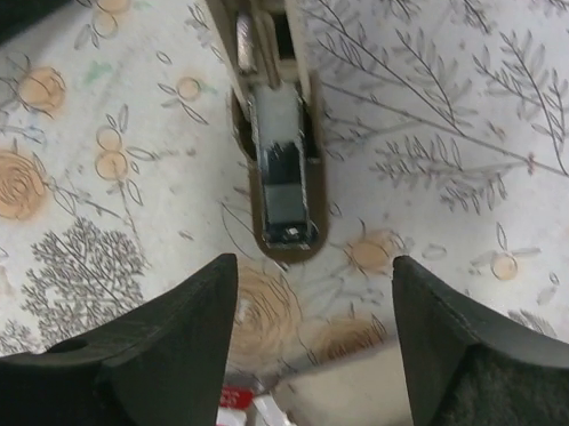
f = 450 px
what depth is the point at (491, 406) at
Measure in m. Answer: roughly 0.063 metres
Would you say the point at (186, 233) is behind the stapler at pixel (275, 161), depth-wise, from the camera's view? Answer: yes
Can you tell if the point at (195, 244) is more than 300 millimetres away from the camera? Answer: no
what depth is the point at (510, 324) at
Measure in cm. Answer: roughly 8.5 centimetres
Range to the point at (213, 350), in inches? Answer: roughly 4.6 inches
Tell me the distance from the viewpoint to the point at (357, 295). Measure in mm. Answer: roughly 167 millimetres
